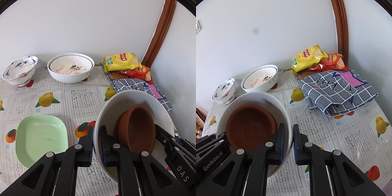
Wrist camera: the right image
Pick the nearer of the folded grey checked cloth near (338,92) and the red crisp packet near (331,62).
the folded grey checked cloth
Tell me how far it is between the fruit-printed bench near (361,136) and the folded grey checked cloth near (338,92).
about 169 millimeters
How far apart are the yellow crisp packet near (307,59) and point (242,30) in real space, point to point?
about 377 millimeters
i need the depth for the fruit-printed bench near (361,136)
about 209 millimeters
Is point (295,141) nearer to the camera than the yellow crisp packet near (307,59), or the other way round?
point (295,141)
Distance of point (298,33) from camera < 200 millimeters?
no
How far back from the lens is point (230,167)?
about 43 millimeters
How far from the red crisp packet near (331,62) is point (223,56)?
about 586 millimeters
